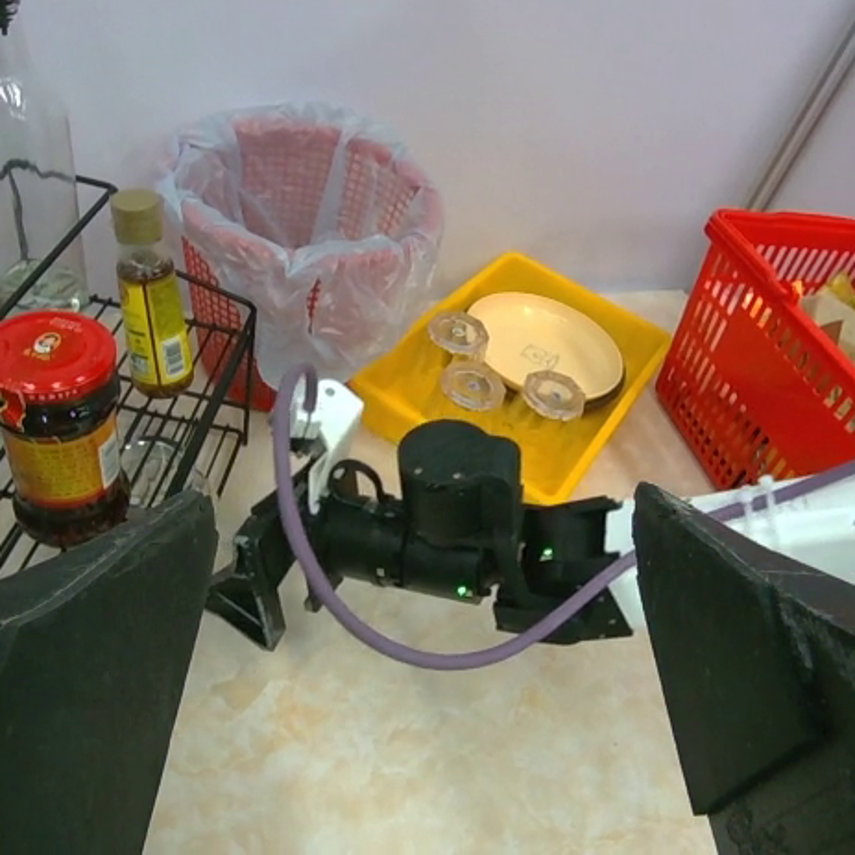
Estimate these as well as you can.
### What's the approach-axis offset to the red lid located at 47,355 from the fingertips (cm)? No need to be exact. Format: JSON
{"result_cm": 17}

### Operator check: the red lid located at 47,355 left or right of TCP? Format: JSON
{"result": "left"}

